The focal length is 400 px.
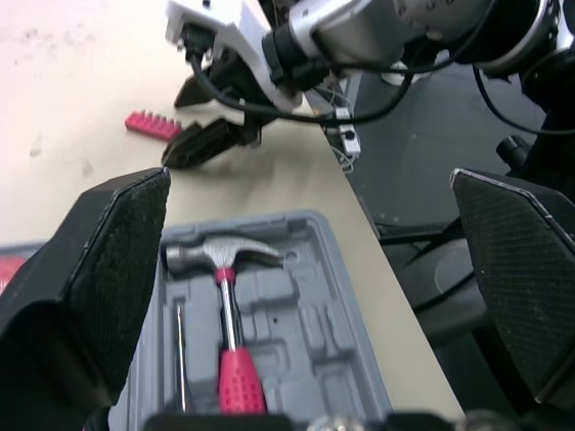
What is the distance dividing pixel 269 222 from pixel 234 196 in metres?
0.066

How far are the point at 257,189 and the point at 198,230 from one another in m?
0.087

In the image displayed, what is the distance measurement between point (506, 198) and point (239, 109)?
0.794 feet

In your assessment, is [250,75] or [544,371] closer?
[544,371]

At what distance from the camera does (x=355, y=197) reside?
329 mm

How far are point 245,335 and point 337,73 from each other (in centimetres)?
19.7

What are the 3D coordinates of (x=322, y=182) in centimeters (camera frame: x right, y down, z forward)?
(2.9, -2.8, 33.7)

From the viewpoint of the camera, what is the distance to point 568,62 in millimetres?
278

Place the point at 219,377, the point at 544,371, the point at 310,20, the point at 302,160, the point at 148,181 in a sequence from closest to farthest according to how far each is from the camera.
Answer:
the point at 544,371 → the point at 148,181 → the point at 219,377 → the point at 310,20 → the point at 302,160

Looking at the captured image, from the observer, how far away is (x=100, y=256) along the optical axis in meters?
0.063

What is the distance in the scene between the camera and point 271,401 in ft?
0.677

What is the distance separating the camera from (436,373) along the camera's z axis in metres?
0.230

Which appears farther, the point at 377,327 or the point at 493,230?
the point at 377,327

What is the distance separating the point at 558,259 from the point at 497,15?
0.266 metres

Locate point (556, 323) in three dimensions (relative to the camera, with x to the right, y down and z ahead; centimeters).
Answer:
(4.4, 1.8, 6.4)

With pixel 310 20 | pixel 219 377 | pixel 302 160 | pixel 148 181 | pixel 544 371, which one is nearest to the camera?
pixel 544 371

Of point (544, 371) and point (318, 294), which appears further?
point (318, 294)

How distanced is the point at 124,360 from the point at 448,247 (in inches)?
17.69

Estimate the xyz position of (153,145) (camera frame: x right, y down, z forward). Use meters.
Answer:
(-0.120, -0.063, 0.360)

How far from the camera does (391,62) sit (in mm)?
287

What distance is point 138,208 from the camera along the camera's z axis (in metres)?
0.079

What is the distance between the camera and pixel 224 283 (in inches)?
9.42

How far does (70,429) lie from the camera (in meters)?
0.063
